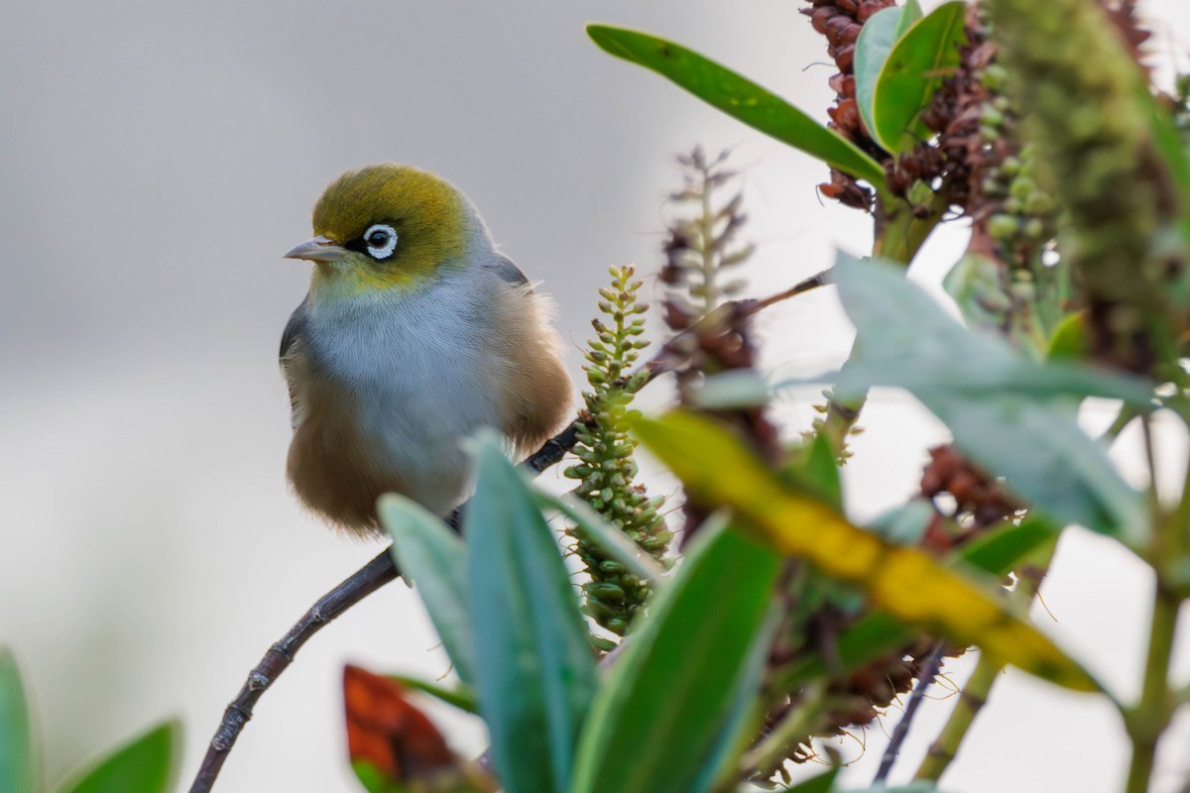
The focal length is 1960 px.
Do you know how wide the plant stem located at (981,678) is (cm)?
About 0.5 cm across.
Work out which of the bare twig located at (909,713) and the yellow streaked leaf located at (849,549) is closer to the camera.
The yellow streaked leaf is closer to the camera.
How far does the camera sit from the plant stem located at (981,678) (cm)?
34.9 cm or so.
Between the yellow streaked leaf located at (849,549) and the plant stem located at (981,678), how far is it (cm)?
Roughly 6.3 cm in a straight line.
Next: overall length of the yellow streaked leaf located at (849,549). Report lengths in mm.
It's about 82 mm long.
